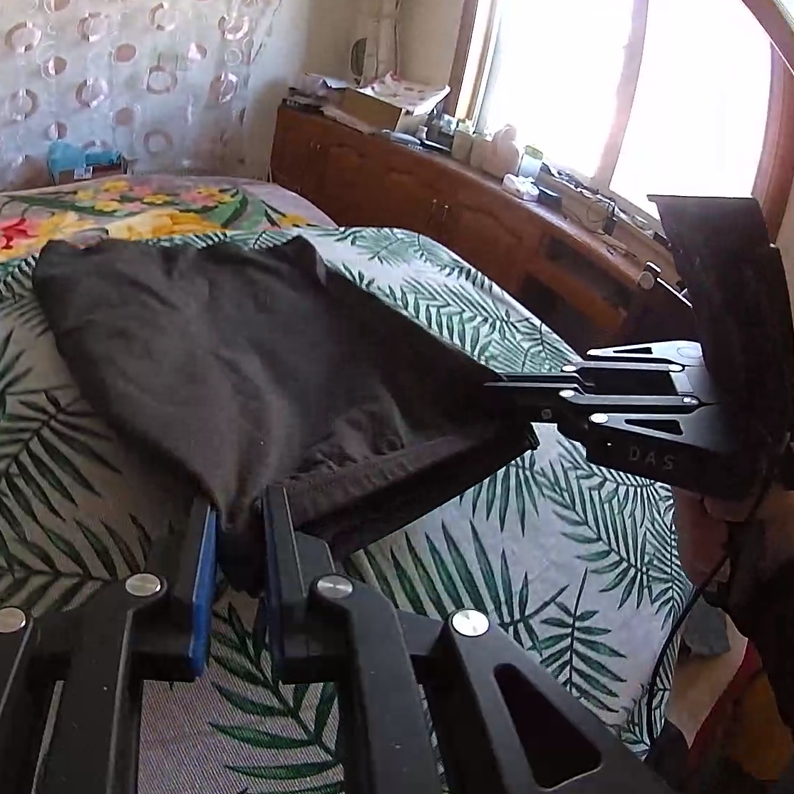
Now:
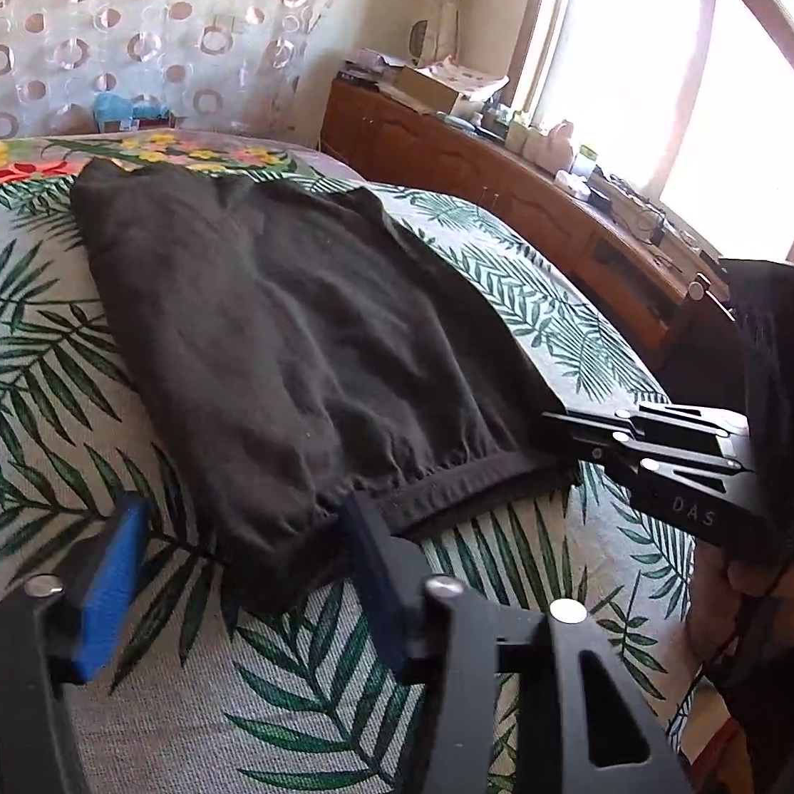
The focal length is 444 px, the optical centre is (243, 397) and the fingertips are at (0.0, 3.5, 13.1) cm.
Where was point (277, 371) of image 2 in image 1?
[236, 428]
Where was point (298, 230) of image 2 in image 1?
[241, 291]
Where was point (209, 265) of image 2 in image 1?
[163, 335]
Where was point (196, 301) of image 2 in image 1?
[156, 371]
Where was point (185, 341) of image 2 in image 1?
[150, 409]
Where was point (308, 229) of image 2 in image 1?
[250, 288]
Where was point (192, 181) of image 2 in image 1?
[140, 255]
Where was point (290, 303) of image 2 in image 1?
[241, 361]
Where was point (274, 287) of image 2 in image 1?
[224, 348]
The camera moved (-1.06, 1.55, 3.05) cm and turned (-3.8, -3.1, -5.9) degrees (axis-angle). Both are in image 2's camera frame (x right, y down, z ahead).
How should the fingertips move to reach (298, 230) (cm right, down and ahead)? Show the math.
In image 1: (241, 291)
Lens distortion: too large to triangulate
Estimated depth ≈ 24.3 cm
Right of the camera ≈ 3.2 cm
Down from the camera ≈ -9.7 cm
Offset = (right, down, depth) − fingertips = (3.2, -9.7, 24.3) − (0.0, 3.5, 13.1) = (3.2, -13.2, 11.2) cm
Is that point where the fingertips would close? no
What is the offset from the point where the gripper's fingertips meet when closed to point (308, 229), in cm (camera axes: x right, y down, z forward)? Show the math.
In image 1: (250, 288)
Lens distortion: too large to triangulate
Estimated depth ≈ 24.6 cm
Right of the camera ≈ 3.9 cm
Down from the camera ≈ -9.9 cm
Offset = (right, down, depth) − fingertips = (3.9, -9.9, 24.6) − (0.0, 3.5, 13.1) = (3.9, -13.4, 11.5) cm
Is that point where the fingertips would close? no
